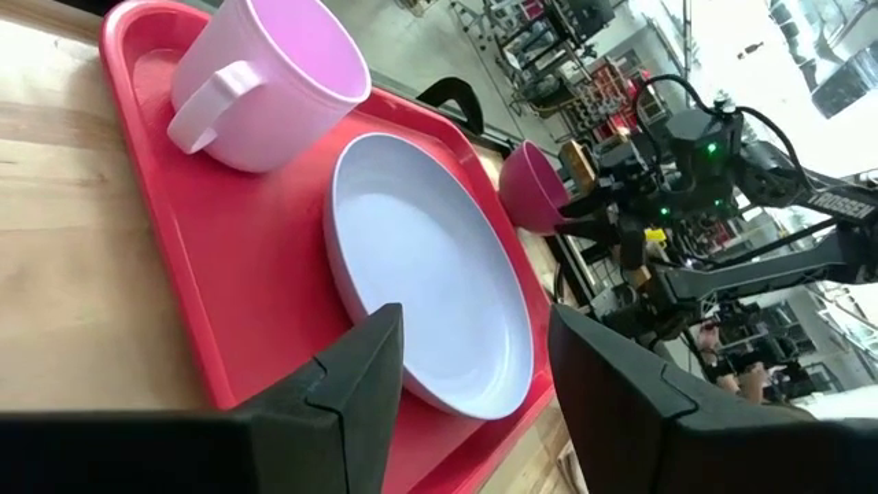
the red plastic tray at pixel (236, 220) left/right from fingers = left: 13.4 cm
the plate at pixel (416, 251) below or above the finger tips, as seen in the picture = above
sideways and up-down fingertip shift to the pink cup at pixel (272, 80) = left: 9.7 cm; up: 6.0 cm
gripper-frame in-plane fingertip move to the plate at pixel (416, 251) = left: 3.5 cm; down: 8.4 cm
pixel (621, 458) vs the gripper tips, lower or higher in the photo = lower
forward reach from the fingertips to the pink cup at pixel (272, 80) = 14.3 cm
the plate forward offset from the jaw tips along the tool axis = 28.6 cm
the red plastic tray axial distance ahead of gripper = 15.9 cm
